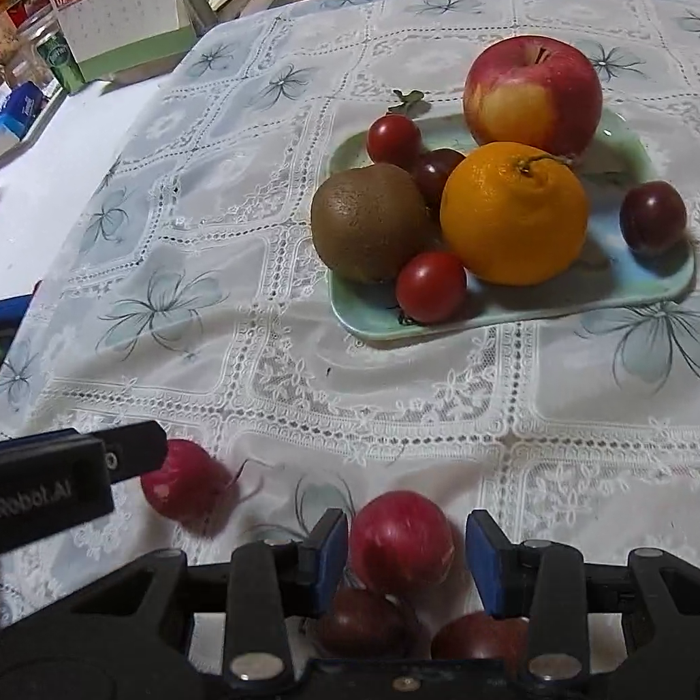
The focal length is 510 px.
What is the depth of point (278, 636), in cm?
6.3
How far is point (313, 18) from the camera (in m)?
0.43
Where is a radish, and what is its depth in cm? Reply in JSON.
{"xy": [185, 479], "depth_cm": 19.5}
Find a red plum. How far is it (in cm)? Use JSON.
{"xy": [401, 541], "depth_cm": 17.7}
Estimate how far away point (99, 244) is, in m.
0.33
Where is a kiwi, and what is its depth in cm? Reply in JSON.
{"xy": [369, 223], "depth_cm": 22.4}
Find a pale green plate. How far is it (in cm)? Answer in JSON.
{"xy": [369, 325], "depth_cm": 24.3}
